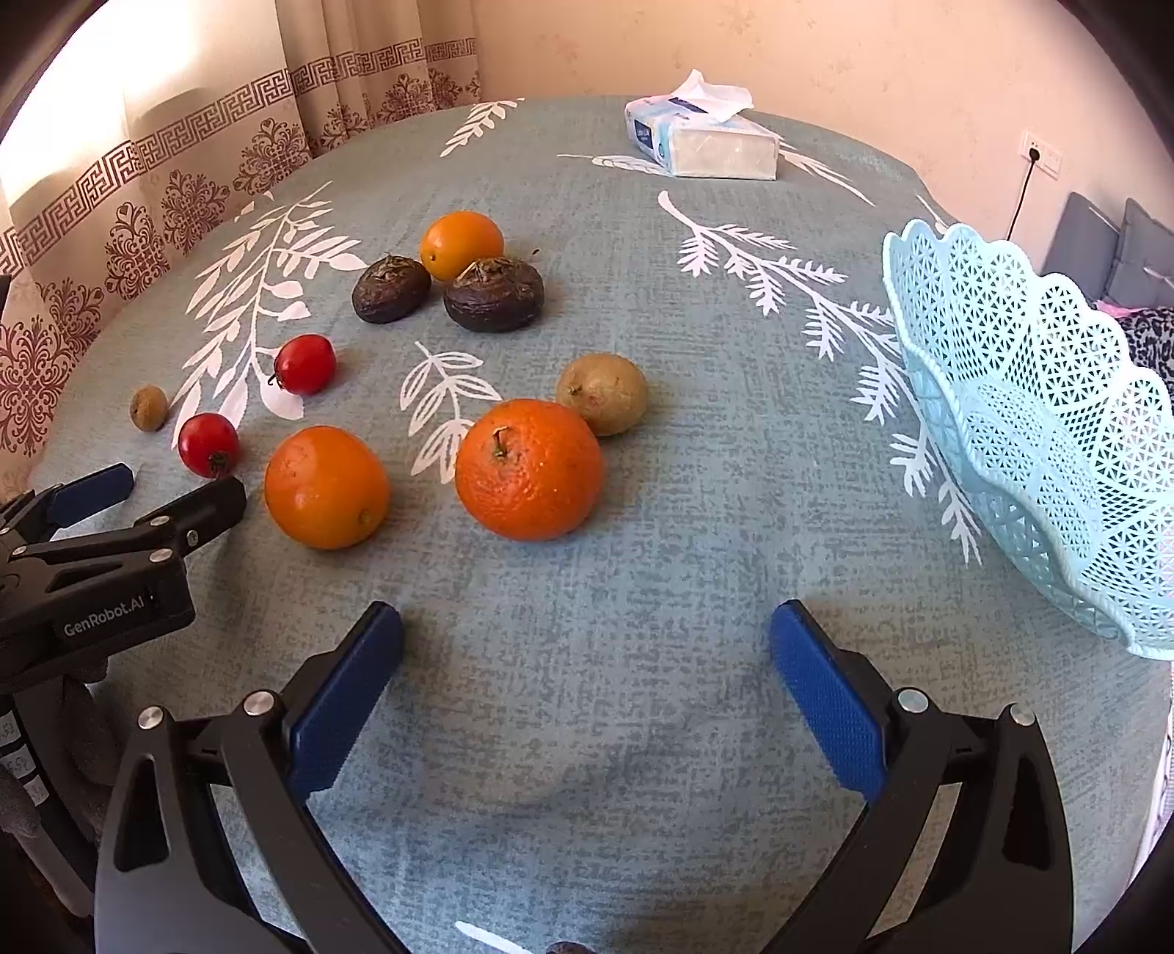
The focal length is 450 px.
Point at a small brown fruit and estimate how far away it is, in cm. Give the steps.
Position in the image: (605, 389)
Edge pixels: (572, 362), (639, 420)
Apparent span = √((639 − 572)² + (420 − 362)²) = 89 px
True span ≈ 2.7 cm
Distance from the camera = focal length × true span / apparent span = 450 × 2.7 / 89 = 13.7 cm
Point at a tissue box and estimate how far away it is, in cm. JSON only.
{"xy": [674, 130], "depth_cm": 24.2}
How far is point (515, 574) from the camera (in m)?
0.12
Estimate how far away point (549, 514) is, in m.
0.11
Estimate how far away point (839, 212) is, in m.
0.25
